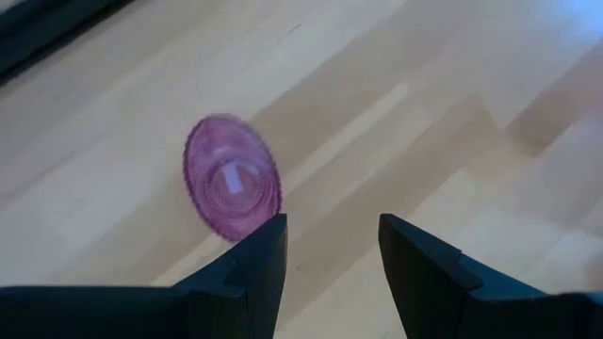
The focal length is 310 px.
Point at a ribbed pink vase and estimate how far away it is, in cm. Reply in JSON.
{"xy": [231, 173], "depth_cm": 13.6}
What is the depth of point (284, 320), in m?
0.23
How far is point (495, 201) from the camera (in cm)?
27.7
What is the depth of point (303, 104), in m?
0.22
